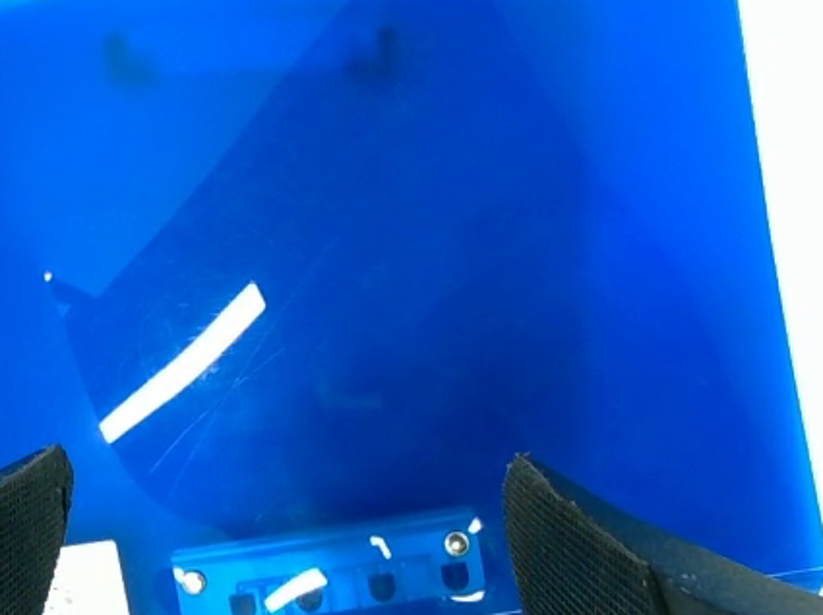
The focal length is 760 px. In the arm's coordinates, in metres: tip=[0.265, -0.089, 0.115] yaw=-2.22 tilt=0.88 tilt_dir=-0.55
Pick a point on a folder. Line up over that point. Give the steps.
Folder: pixel (334, 196)
Where the gripper would land: (328, 426)
Gap right in the picture ≈ 0.000 m
Gap up in the picture ≈ 0.075 m
Picture right, in the arm's axes = (cos(yaw), sin(yaw)) = (cos(-2.22), sin(-2.22)) = (-0.605, -0.797)
Picture up, in the arm's axes = (-sin(yaw), cos(yaw)) = (0.797, -0.605)
Move = gap right × picture right + gap up × picture up = 0.000 × (-0.605, -0.797) + 0.075 × (0.797, -0.605) = (0.060, -0.045) m
New position = tip + move = (0.265, -0.089) + (0.060, -0.045) = (0.325, -0.134) m
Length of the move = √(0.060² + (-0.045)²) = 0.075 m
Lined up before the move (within 0.02 m)? 0.075 ≥ 0.02, so no
